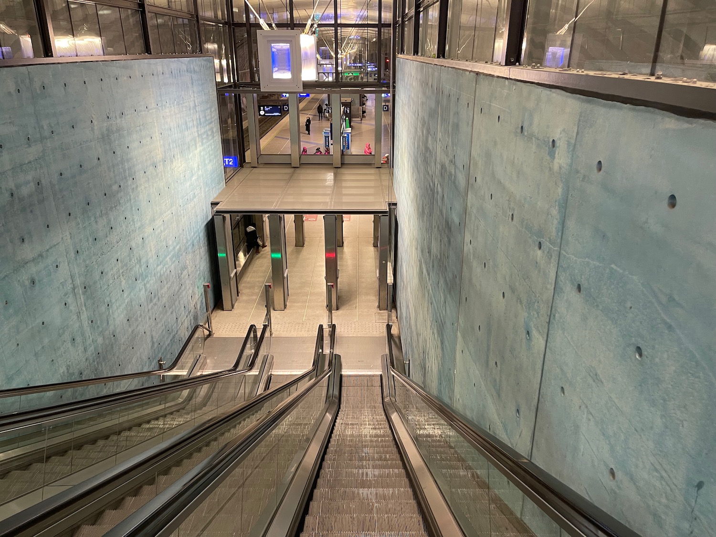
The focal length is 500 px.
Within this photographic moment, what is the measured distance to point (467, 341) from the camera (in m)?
3.90

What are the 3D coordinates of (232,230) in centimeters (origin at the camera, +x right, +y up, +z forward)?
(-357, 107, 1437)

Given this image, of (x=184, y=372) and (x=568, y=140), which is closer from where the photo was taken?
(x=568, y=140)

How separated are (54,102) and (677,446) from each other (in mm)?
6761

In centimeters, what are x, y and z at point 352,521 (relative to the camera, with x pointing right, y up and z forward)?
(-3, -149, 296)

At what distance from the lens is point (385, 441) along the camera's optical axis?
512cm

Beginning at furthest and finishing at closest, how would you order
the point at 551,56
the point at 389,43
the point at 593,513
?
the point at 389,43
the point at 551,56
the point at 593,513

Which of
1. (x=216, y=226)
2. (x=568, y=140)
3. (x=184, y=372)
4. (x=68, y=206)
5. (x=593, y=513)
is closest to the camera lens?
(x=593, y=513)

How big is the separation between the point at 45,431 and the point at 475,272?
10.2ft

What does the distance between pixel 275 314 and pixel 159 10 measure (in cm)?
716

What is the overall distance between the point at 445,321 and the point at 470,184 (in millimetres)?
1573

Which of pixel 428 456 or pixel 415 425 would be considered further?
pixel 415 425

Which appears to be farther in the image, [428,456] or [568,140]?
[428,456]

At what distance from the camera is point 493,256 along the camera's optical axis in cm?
317

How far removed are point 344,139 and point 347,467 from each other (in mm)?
15734

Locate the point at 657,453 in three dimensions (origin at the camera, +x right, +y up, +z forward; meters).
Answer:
(0.87, -0.54, 1.47)

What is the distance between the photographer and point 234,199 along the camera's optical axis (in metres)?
13.3

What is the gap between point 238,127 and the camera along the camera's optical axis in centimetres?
1655

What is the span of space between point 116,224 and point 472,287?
5.99 meters

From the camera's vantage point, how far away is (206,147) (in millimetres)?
12492

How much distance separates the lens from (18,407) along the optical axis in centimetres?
454

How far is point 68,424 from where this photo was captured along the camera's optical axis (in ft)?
11.6

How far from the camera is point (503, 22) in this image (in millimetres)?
3238
